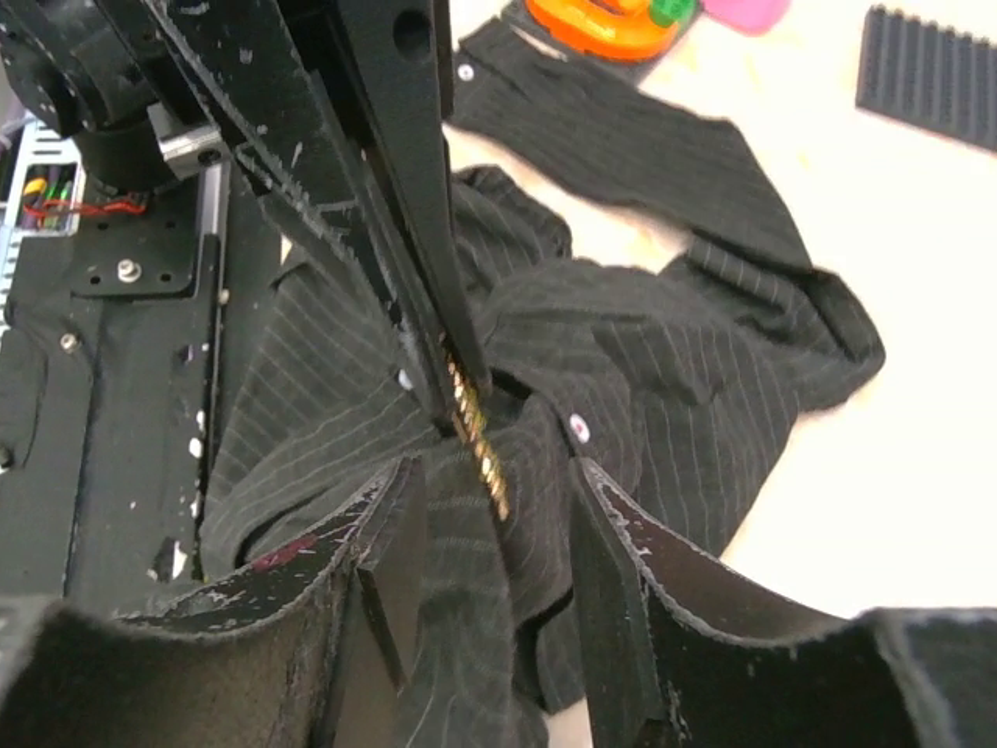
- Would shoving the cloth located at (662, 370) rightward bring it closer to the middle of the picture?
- No.
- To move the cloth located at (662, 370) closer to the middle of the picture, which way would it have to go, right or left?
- Left.
